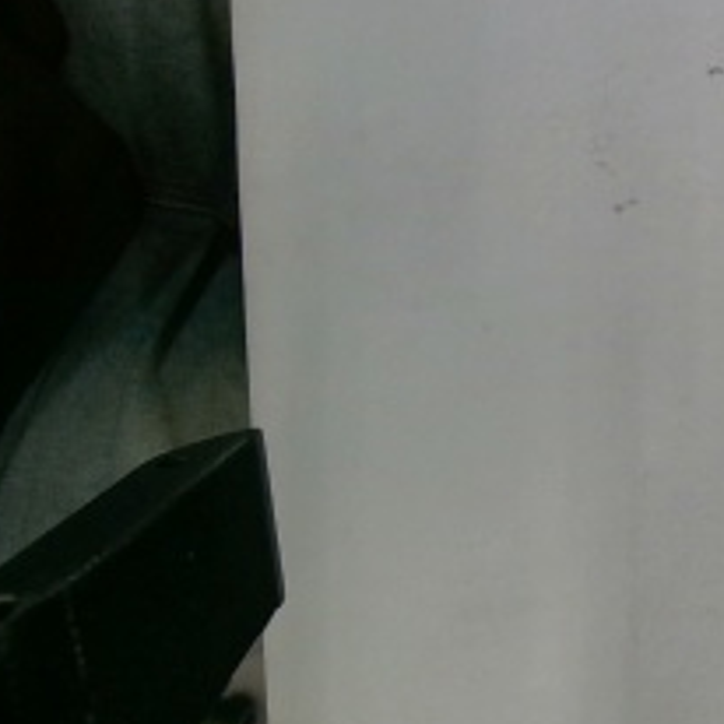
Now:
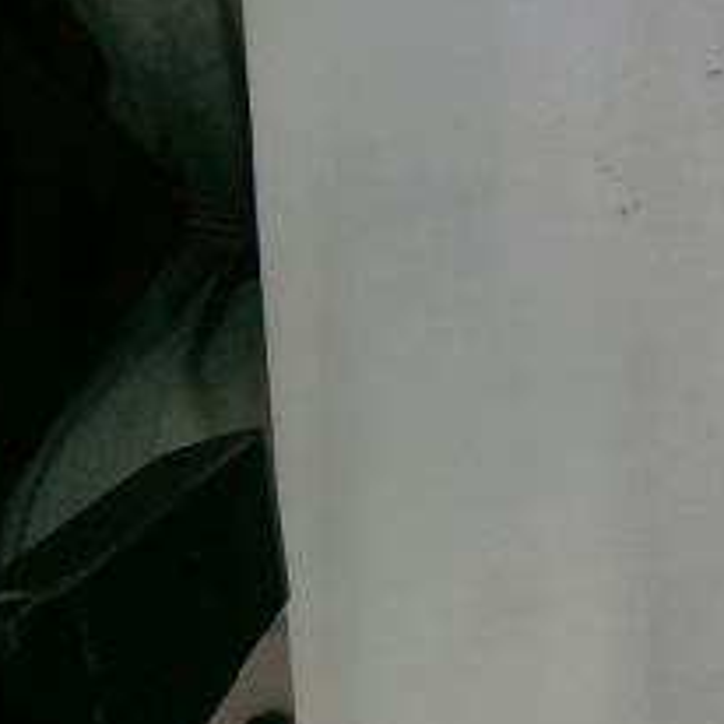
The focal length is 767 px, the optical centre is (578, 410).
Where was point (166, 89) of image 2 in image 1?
[136, 58]
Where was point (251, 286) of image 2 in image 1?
[225, 274]
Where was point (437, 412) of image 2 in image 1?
[420, 411]
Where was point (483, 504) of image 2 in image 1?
[466, 505]
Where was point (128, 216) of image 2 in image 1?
[94, 191]
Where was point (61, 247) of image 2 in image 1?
[22, 223]
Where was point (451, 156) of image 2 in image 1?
[441, 145]
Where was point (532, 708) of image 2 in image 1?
[511, 713]
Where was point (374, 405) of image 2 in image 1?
[355, 402]
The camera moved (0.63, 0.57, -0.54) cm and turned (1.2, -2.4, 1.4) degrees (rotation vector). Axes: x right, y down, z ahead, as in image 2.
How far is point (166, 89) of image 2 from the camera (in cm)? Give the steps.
Match in image 1: (136, 58)
Lens distortion: small
With the camera's turn undone = (136, 58) rotated by (-1.2, 2.4, -1.4) degrees = (174, 95)
Parallax in x = 174 − 166 = 8 px, too small to triangulate
Depth ≈ 36.7 cm
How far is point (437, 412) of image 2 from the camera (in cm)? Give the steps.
Match in image 1: (420, 411)
Lens distortion: small
With the camera's turn undone = (420, 411) rotated by (-1.2, 2.4, -1.4) degrees = (453, 430)
Parallax in y = 430 − 412 = 18 px
Pixels from centre = 430 − 410 = 20 px
Depth = (focal length × move down − pixels from centre × move ahead) ÷ parallax = (767 × 0.57 − 20 × (-0.54)) ÷ 18 = (437.19 − (-10.8)) ÷ 18 = 447.99 ÷ 18 = 24.9 cm
